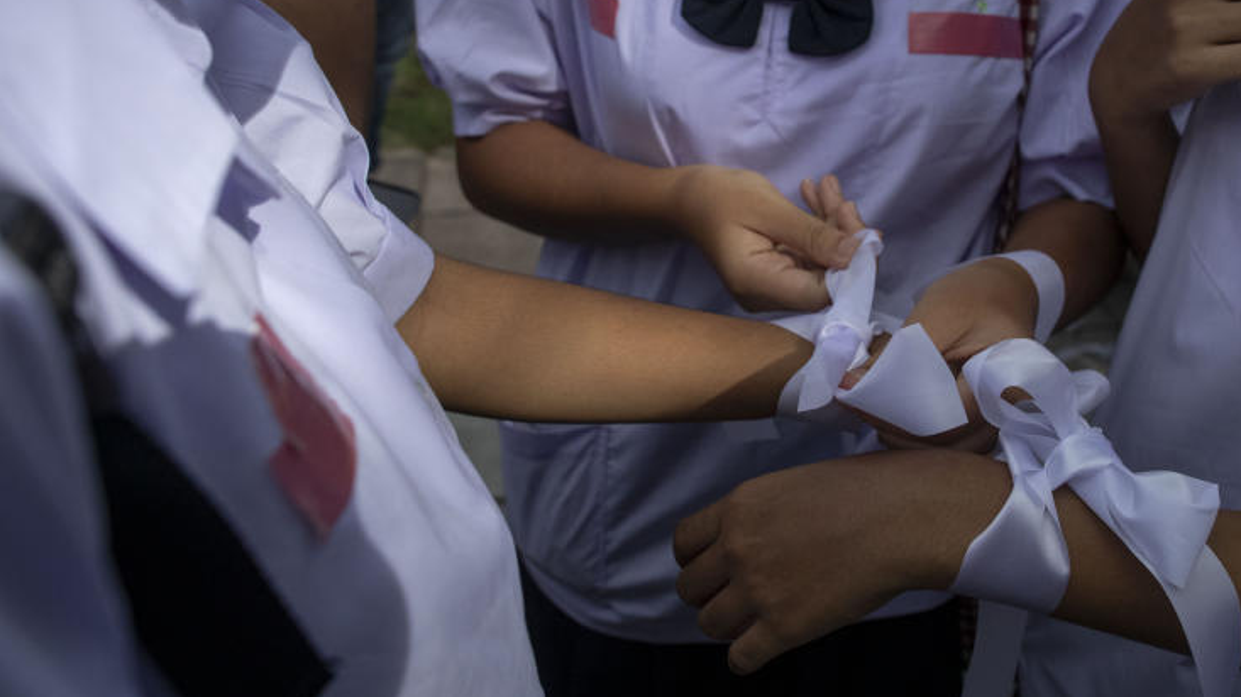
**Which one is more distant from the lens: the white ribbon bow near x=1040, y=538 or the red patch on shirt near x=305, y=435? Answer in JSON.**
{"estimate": "white ribbon bow"}

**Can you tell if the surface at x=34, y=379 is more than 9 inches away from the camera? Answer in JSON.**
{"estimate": true}

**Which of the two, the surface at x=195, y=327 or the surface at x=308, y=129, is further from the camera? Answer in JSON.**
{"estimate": "surface at x=308, y=129"}

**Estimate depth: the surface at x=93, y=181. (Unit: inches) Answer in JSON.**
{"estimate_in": 17.4}

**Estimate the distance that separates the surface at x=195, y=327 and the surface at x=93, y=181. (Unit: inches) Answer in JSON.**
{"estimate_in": 2.2}

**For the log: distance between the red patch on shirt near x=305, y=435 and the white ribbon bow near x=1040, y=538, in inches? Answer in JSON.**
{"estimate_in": 14.1}

